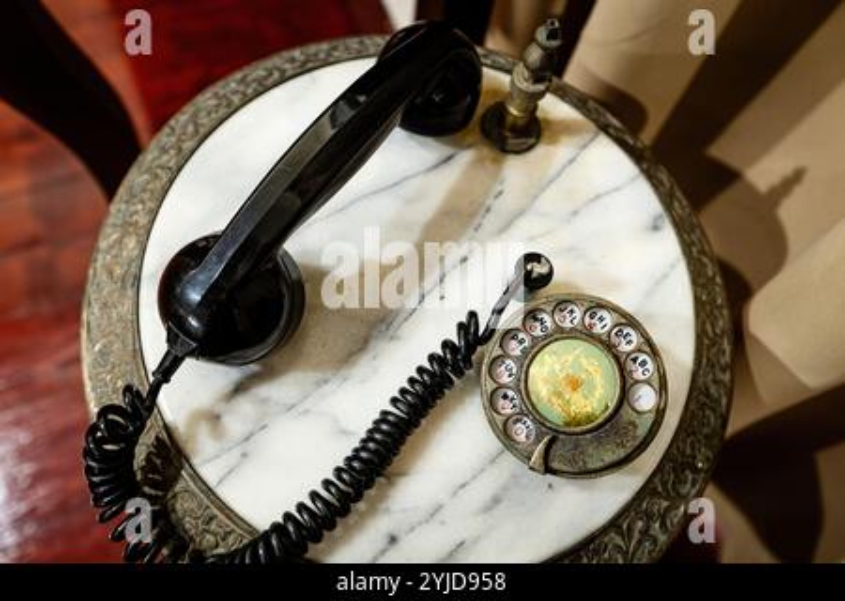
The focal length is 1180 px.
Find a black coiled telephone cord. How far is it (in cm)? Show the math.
Position in the image: (327, 498)
Opposite edges: (98, 517), (549, 277)
Apparent span = √((549 - 98)² + (517 - 277)²) = 511 px
Physical span ≈ 24.3 cm
Distance from the camera = focal length × physical span / apparent span = 1180 × 24.3 / 511 = 56.1 cm
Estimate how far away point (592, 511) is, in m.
0.580
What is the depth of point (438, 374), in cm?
58.0
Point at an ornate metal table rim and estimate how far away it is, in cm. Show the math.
Position in the image: (205, 504)
Opposite edges: (98, 245), (729, 402)
Apparent span = √((729 - 98)² + (402 - 245)²) = 650 px
Physical span ≈ 33.3 cm
Distance from the camera = focal length × physical span / apparent span = 1180 × 33.3 / 650 = 60.5 cm
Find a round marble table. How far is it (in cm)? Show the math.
Position in the image: (376, 348)
Opposite edges: (94, 269), (725, 370)
Apparent span = √((725 - 94)² + (370 - 269)²) = 639 px
Physical span ≈ 32.8 cm
Distance from the camera = focal length × physical span / apparent span = 1180 × 32.8 / 639 = 60.6 cm
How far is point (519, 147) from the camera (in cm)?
63.5
